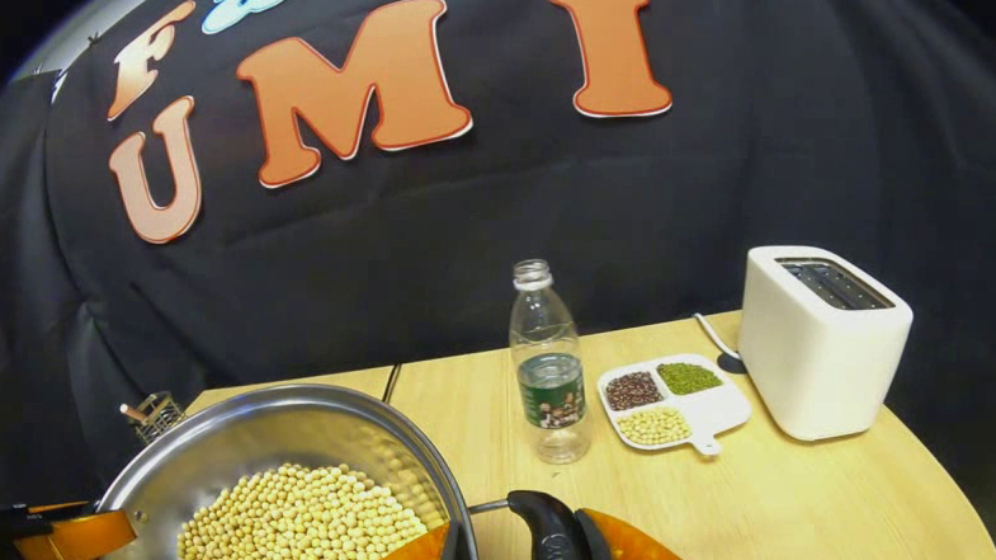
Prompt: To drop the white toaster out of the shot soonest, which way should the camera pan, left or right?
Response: left

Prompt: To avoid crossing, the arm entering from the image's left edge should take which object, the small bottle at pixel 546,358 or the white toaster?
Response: the small bottle

